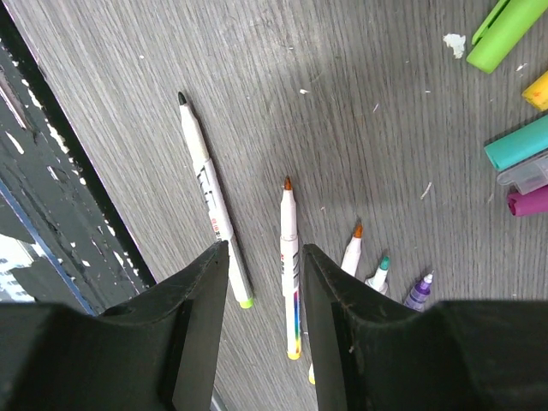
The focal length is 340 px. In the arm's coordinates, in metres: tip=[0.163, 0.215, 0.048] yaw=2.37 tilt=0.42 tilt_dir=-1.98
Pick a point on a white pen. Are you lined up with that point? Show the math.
White pen: pixel (202, 164)
Going straight down, the gripper lands at: (277, 208)
Gap right in the image ≈ -0.040 m
Gap up in the image ≈ 0.024 m
Image right, in the arm's axes = (cos(yaw), sin(yaw)) = (cos(2.37), sin(2.37)) = (-0.717, 0.697)
Image up, in the arm's axes = (-sin(yaw), cos(yaw)) = (-0.697, -0.717)
Move = gap right × image right + gap up × image up = -0.040 × (-0.717, 0.697) + 0.024 × (-0.697, -0.717) = (0.012, -0.045) m
New position = tip + move = (0.163, 0.215) + (0.012, -0.045) = (0.175, 0.170) m
Distance to move = √(0.012² + (-0.045)²) = 0.047 m
Lined up (within 0.02 m)? 0.047 ≥ 0.02, so no
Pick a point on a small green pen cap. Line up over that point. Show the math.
Small green pen cap: pixel (512, 17)
Going straight down, the gripper lands at: (277, 208)
Gap right in the image ≈ 0.085 m
Gap up in the image ≈ 0.090 m
Image right, in the arm's axes = (cos(yaw), sin(yaw)) = (cos(2.37), sin(2.37)) = (-0.717, 0.697)
Image up, in the arm's axes = (-sin(yaw), cos(yaw)) = (-0.697, -0.717)
Move = gap right × image right + gap up × image up = 0.085 × (-0.717, 0.697) + 0.090 × (-0.697, -0.717) = (-0.124, -0.005) m
New position = tip + move = (0.163, 0.215) + (-0.124, -0.005) = (0.039, 0.210) m
Distance to move = √((-0.124)² + (-0.005)²) = 0.124 m
Lined up before the move (within 0.02 m)? 0.124 ≥ 0.02, so no
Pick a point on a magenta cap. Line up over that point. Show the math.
Magenta cap: pixel (524, 205)
Going straight down, the gripper lands at: (277, 208)
Gap right in the image ≈ 0.113 m
Gap up in the image ≈ 0.018 m
Image right, in the arm's axes = (cos(yaw), sin(yaw)) = (cos(2.37), sin(2.37)) = (-0.717, 0.697)
Image up, in the arm's axes = (-sin(yaw), cos(yaw)) = (-0.697, -0.717)
Move = gap right × image right + gap up × image up = 0.113 × (-0.717, 0.697) + 0.018 × (-0.697, -0.717) = (-0.094, 0.066) m
New position = tip + move = (0.163, 0.215) + (-0.094, 0.066) = (0.069, 0.281) m
Distance to move = √((-0.094)² + 0.066²) = 0.115 m
Lined up before the move (within 0.02 m)? 0.115 ≥ 0.02, so no
